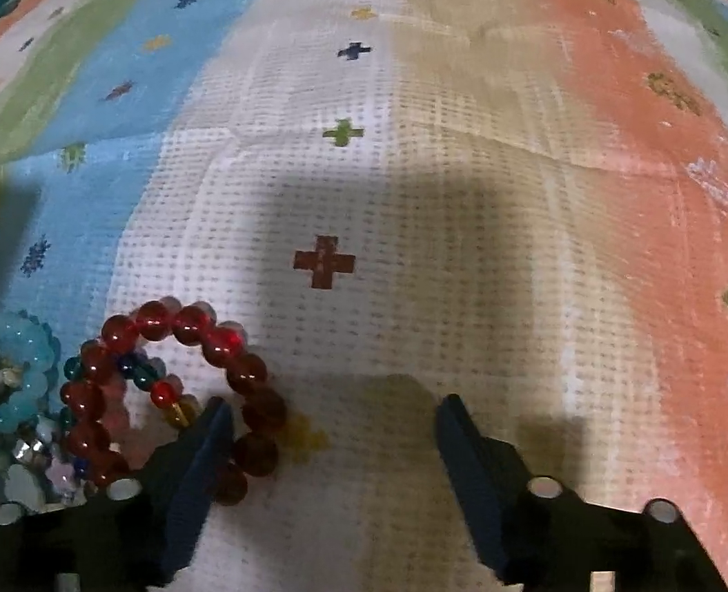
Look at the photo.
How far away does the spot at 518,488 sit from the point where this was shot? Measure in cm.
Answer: About 7.7 cm
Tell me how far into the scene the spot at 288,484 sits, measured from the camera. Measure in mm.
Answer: About 113 mm
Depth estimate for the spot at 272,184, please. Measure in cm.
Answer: About 15.6 cm
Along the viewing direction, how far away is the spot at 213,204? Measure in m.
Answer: About 0.154 m
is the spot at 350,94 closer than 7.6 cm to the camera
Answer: No
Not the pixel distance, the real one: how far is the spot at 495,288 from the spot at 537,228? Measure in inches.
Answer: About 1.2 in
